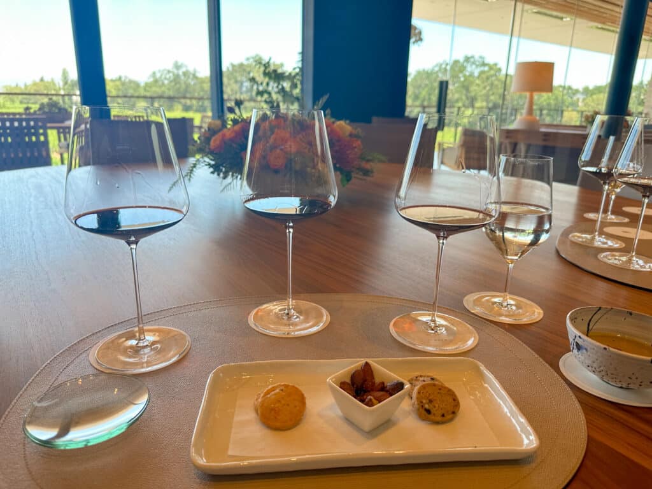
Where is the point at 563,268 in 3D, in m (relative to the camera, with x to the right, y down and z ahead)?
(0.54, 0.05, 1.03)

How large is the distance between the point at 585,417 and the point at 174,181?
60 centimetres

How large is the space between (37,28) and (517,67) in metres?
6.00

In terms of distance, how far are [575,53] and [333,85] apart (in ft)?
17.6

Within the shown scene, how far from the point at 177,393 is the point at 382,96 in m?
6.22

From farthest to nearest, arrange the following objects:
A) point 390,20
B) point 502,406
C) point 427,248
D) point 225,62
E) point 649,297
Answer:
point 390,20, point 225,62, point 427,248, point 649,297, point 502,406

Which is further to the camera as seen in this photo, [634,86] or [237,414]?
[634,86]

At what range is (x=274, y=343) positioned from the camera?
677 millimetres

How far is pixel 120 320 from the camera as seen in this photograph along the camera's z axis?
2.43 feet

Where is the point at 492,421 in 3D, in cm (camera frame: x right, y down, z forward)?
(18, 19, 49)

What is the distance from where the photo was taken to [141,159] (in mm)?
623

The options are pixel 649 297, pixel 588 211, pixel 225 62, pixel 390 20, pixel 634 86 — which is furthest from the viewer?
pixel 634 86

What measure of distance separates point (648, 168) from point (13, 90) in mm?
5055

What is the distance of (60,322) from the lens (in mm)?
726

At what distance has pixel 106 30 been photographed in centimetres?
421

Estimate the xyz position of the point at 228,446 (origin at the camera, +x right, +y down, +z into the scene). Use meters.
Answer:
(-0.10, 0.20, 0.45)

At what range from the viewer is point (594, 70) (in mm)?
8398

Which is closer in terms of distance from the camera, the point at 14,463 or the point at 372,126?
the point at 14,463

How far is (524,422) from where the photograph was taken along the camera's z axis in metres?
0.47

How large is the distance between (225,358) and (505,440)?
1.22 feet

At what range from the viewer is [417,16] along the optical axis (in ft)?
24.0

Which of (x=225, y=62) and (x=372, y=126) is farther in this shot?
(x=225, y=62)

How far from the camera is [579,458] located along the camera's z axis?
456 millimetres
